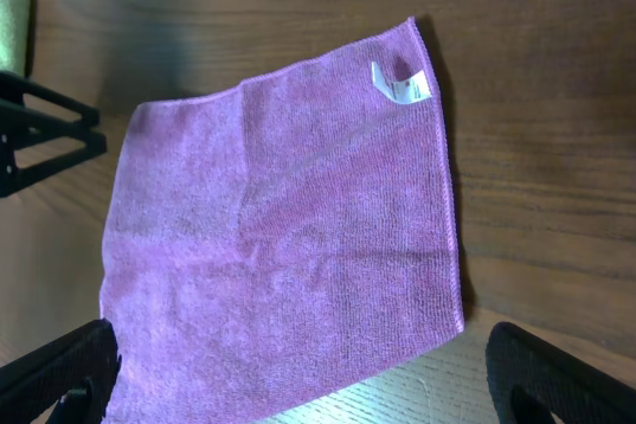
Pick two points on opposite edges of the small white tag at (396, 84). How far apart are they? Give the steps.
True size: about 3.5 cm
Edge pixels: (371, 80), (429, 90)
Apparent size = sqrt((429 - 371)^2 + (90 - 80)^2) = 59 px
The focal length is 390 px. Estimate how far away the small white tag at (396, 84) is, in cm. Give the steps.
Distance from the camera = focal length * true size / apparent size = 390 * 3.5 / 59 = 23.1 cm
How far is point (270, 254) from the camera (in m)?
0.260
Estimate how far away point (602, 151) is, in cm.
18.1
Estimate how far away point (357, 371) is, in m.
0.217
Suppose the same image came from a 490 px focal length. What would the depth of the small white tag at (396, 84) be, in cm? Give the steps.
Distance from the camera = focal length * true size / apparent size = 490 * 3.5 / 59 = 29.1 cm
